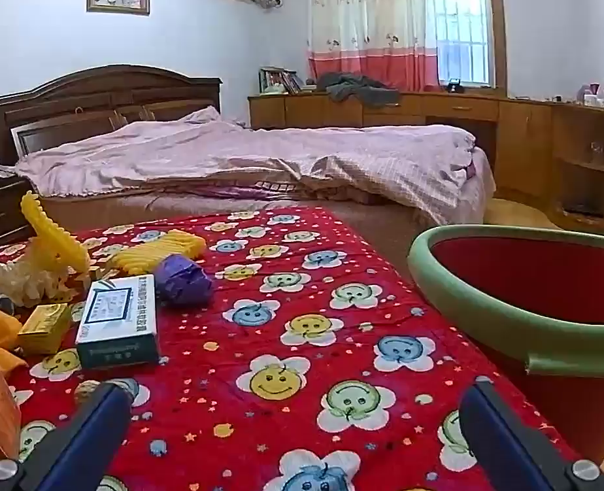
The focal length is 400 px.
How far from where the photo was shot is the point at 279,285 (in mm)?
305

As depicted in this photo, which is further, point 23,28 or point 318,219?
point 23,28

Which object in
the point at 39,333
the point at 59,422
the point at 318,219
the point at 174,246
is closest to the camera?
the point at 59,422

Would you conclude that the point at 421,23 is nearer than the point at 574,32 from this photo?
No

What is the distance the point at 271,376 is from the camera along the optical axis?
20.2cm

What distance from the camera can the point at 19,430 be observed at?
0.486 ft

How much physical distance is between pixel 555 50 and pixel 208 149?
9.400ft

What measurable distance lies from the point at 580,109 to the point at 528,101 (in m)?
0.525

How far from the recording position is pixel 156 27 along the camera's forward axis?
101.50 inches

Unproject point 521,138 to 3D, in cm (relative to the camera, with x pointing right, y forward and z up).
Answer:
(162.0, 257.8, 81.1)

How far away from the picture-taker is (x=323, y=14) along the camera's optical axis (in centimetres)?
340.2

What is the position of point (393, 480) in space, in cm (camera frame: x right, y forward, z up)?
(3.6, 13.2, -9.0)

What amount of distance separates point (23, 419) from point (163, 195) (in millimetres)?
1143

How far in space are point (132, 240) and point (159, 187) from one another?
88.3cm

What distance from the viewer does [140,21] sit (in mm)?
2431

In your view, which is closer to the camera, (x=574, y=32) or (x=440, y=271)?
(x=440, y=271)

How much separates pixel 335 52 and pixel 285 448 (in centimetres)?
385.2

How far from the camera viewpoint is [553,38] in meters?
2.507

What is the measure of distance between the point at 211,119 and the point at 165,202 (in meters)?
1.959

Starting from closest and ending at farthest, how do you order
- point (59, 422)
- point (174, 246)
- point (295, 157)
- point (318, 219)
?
point (59, 422)
point (174, 246)
point (318, 219)
point (295, 157)

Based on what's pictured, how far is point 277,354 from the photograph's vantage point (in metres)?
0.220

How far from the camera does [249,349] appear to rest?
8.90 inches

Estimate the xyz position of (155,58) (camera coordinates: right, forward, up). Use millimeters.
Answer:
(-1077, 2638, 1415)
